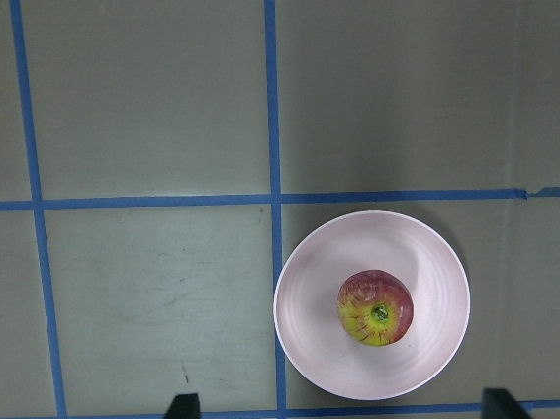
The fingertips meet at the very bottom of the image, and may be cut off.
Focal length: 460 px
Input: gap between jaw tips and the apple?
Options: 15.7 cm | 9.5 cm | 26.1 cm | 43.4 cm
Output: 26.1 cm
